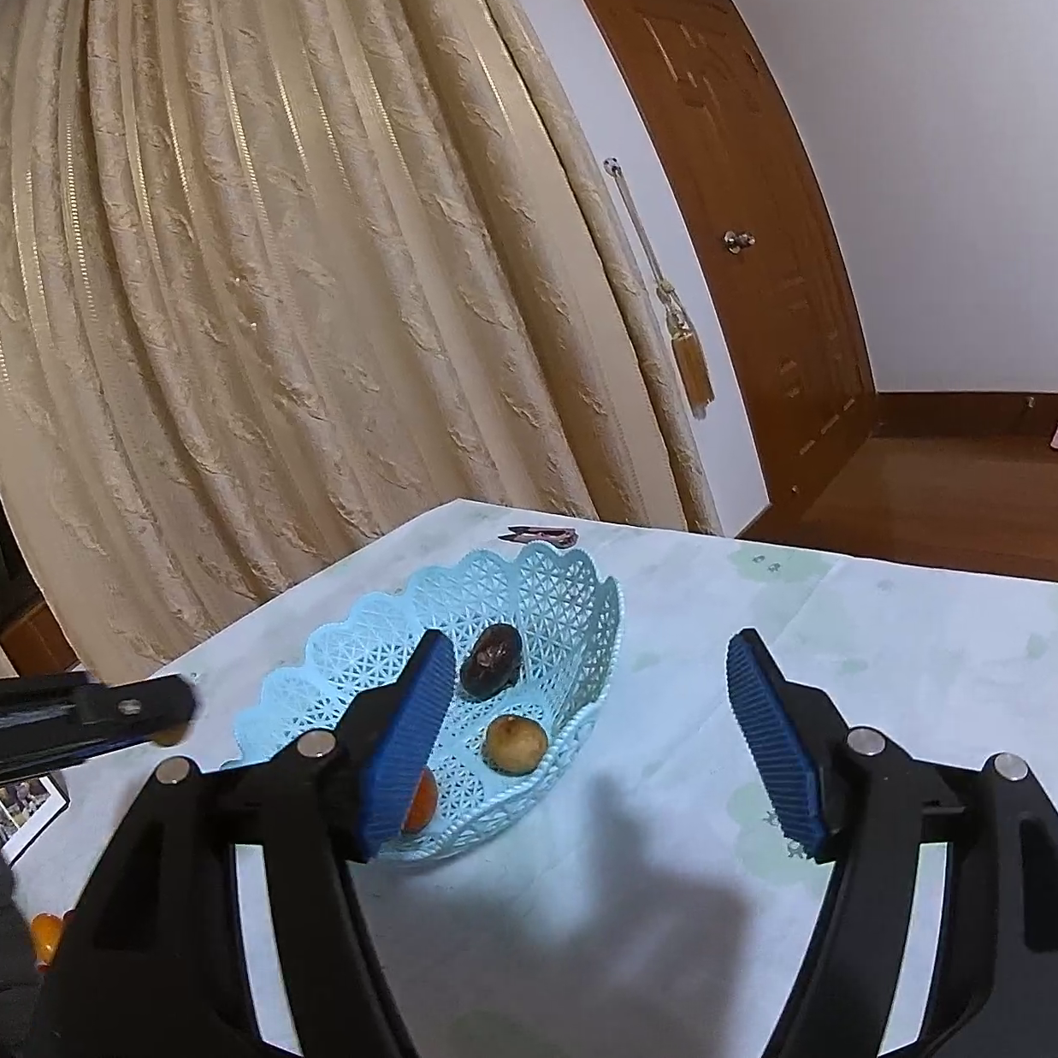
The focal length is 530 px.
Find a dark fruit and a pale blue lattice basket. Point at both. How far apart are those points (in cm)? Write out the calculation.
Dark fruit: at (489, 670), depth ≈ 25.6 cm
Pale blue lattice basket: at (565, 611), depth ≈ 27.2 cm
Gap in the image plane ≈ 4.7 cm
Depth gap = 27.2 - 25.6 = 1.6 cm
Straight-line distance = sqrt(gap in the image plane^2 + depth gap^2) = sqrt(4.7^2 + 1.6^2) = 5.0 cm
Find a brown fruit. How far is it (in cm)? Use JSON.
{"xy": [513, 743], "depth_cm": 20.2}
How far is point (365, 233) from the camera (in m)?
0.71
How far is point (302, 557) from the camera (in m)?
0.72
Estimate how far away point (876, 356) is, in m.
2.01
